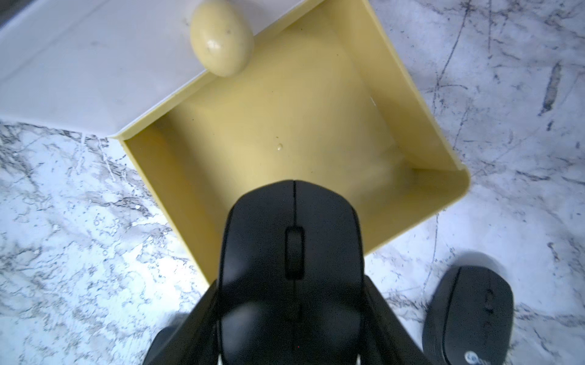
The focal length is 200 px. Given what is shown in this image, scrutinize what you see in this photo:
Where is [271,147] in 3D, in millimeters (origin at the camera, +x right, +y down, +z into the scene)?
(-14, -27, 196)

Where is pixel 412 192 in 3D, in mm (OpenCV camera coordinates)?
(116, 13, 186)

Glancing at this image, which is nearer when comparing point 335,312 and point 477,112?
point 335,312

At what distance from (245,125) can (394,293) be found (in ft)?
0.679

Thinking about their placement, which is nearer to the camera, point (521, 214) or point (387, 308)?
point (387, 308)

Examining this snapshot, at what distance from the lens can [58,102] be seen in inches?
3.70

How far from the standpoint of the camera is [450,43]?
0.625 ft

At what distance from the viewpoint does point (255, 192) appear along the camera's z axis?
0.269 ft

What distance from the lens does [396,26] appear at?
0.629 ft

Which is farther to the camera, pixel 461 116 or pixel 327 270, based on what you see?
pixel 461 116

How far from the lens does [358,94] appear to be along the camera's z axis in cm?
19.4

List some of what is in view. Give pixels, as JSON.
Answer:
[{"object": "black mouse", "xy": [292, 246]}]

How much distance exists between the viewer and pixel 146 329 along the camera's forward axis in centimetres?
20.7

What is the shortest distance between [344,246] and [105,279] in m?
0.253

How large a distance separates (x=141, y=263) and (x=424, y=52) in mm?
334

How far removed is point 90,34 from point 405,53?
22.7cm

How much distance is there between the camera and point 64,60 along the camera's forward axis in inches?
3.08

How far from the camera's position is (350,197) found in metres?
0.196
